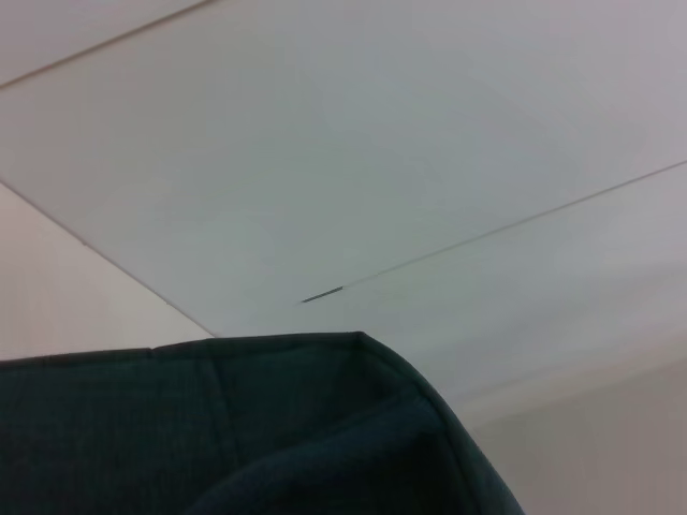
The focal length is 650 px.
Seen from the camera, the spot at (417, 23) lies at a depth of 36.1 centimetres.
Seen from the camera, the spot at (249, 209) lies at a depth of 48.8 centimetres.
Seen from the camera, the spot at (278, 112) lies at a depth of 39.9 centimetres.
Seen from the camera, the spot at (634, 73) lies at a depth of 45.4 centimetres.
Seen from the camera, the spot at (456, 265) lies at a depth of 66.5 centimetres.
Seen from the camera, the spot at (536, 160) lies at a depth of 52.3 centimetres.
